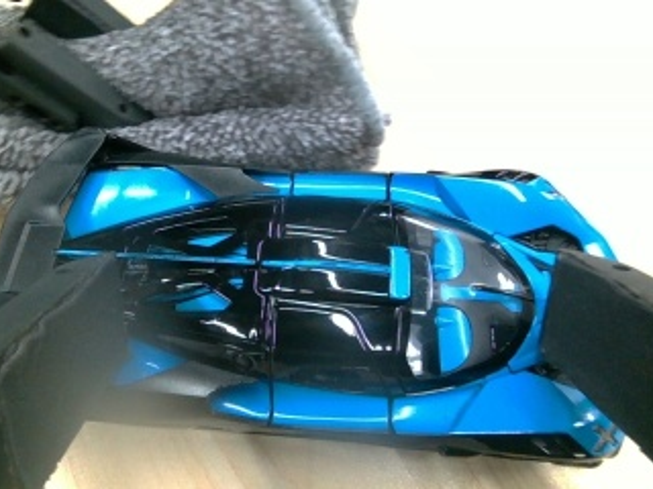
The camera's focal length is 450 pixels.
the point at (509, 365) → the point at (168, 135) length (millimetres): 100
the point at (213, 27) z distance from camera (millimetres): 103
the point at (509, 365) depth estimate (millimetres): 97
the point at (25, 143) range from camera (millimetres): 110
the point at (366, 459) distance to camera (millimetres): 108
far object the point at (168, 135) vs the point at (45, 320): point at (168, 135)
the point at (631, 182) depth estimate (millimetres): 144
